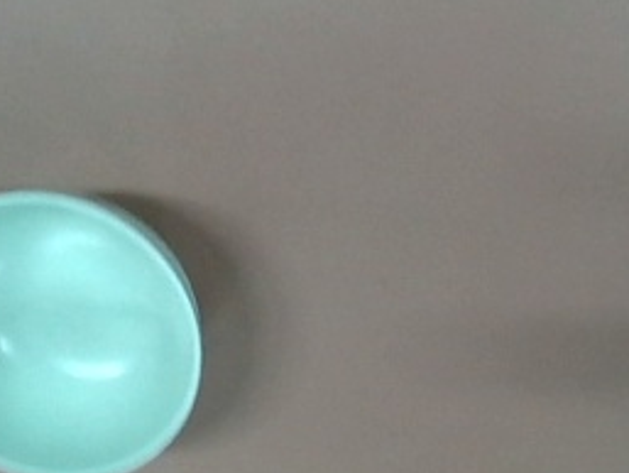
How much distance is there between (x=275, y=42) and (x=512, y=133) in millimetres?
113

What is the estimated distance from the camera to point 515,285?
444 millimetres

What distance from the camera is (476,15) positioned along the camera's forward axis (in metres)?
0.409

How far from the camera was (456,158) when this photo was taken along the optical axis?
0.428 metres

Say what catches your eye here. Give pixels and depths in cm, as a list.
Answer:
- brown table (605, 133): 41.8 cm
- green bowl (47, 339): 46.8 cm

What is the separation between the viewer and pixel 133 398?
0.461 meters

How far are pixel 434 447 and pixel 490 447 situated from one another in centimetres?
2.8

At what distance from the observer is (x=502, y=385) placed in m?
0.460

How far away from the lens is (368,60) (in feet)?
1.375

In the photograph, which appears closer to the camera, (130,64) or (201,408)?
(130,64)

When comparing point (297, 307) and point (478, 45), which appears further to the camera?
point (297, 307)

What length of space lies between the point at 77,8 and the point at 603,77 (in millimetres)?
235

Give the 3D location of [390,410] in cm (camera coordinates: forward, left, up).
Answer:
(47.0, -3.8, -8.6)

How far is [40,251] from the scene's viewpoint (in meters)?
0.452

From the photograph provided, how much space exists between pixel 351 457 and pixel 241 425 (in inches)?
2.28

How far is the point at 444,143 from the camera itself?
1.401 feet

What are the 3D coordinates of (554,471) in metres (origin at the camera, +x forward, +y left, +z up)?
(0.471, -0.121, -0.118)

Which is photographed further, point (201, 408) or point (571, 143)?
point (201, 408)
